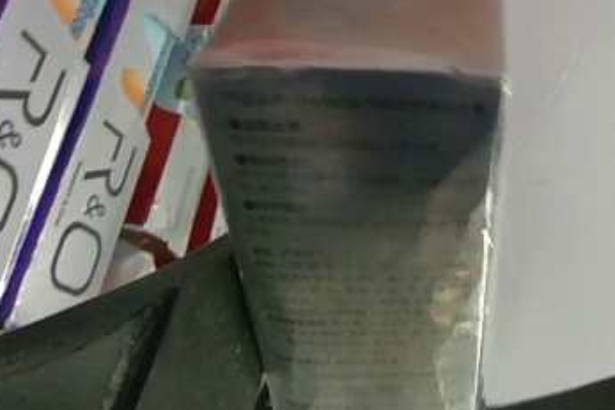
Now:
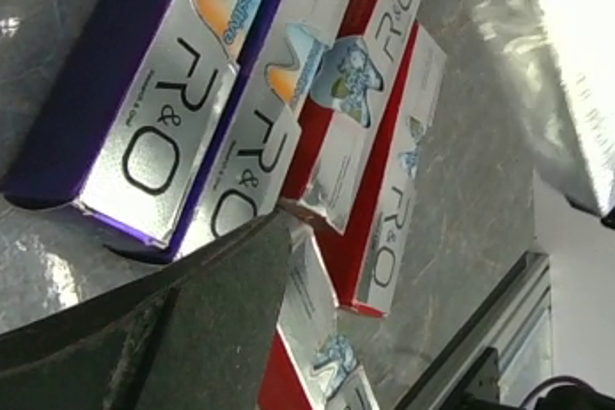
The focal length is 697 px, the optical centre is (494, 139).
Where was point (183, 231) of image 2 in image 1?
[18, 283]
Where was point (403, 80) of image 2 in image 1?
hidden
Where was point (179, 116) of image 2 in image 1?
[20, 134]
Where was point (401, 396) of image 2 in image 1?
out of view
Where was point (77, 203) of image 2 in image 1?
out of view
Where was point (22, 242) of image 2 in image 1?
out of view
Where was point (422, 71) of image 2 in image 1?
hidden
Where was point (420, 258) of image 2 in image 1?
hidden
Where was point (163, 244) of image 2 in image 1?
out of view
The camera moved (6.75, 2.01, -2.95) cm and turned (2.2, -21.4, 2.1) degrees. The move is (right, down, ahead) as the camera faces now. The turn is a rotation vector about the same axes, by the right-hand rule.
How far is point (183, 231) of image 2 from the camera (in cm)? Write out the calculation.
Match in image 1: (18, 283)
Lens distortion: too large to triangulate
Estimated depth ≈ 27.9 cm
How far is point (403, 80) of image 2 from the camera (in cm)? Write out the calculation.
Match in image 1: hidden, so can't triangulate
Estimated depth ≈ 44.6 cm
